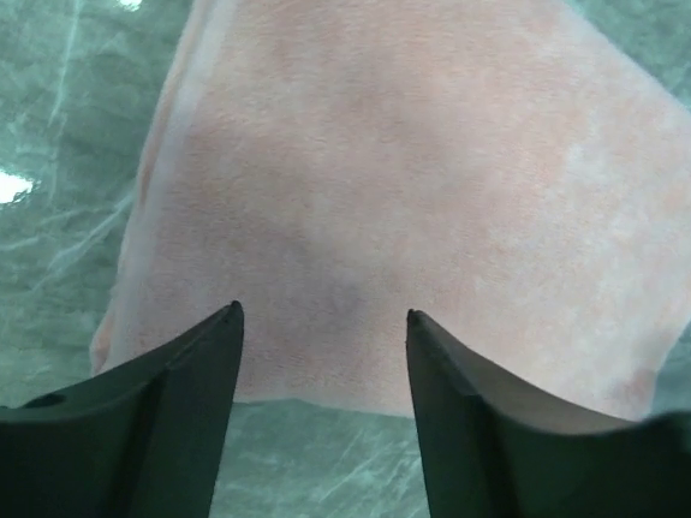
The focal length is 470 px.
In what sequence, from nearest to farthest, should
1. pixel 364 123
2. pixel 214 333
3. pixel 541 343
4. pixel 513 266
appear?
1. pixel 214 333
2. pixel 364 123
3. pixel 513 266
4. pixel 541 343

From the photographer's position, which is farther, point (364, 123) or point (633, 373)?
point (633, 373)

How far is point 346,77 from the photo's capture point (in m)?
0.181

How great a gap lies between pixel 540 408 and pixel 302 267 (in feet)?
0.449

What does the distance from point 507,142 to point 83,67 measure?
179 mm

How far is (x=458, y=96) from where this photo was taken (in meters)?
0.206

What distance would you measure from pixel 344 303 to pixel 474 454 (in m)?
0.145

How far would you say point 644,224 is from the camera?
11.33 inches

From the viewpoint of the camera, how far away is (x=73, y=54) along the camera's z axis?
0.142 m

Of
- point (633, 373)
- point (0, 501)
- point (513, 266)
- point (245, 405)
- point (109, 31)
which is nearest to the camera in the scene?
point (0, 501)

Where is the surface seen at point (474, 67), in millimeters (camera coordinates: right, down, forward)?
(56, -83, 204)

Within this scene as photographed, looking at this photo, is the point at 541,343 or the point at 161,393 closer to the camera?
the point at 161,393

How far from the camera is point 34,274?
157mm

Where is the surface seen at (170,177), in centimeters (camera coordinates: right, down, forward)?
(-6.2, -2.9, 16.6)

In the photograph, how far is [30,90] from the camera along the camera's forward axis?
14.0 centimetres

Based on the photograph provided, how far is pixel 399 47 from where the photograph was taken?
0.611 ft

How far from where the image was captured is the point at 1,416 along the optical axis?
0.198 ft

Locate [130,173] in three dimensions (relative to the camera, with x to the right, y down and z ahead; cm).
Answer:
(-7.3, -2.9, 15.9)

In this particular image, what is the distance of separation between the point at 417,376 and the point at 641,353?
0.934 ft

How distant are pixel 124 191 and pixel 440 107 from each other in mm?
132

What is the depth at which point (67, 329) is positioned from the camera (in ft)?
0.550

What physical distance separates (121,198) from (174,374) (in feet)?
0.305

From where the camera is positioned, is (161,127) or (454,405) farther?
(161,127)
